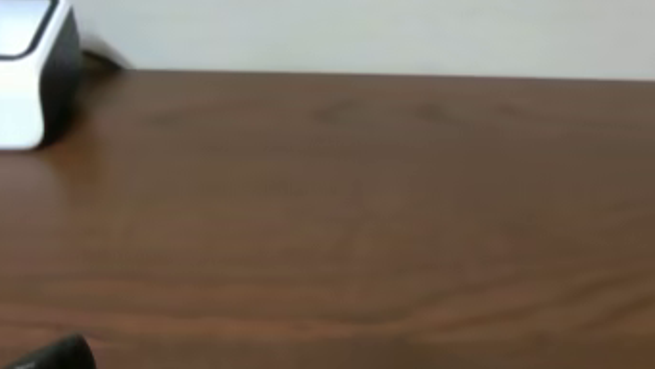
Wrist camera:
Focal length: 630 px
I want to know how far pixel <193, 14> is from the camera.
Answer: 56.3 cm from the camera.
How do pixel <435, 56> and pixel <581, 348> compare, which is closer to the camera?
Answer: Pixel <581, 348>.
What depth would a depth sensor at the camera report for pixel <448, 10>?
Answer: Roughly 55.1 cm.
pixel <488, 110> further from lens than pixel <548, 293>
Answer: Yes.
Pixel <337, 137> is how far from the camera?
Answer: It's 48.6 cm away.
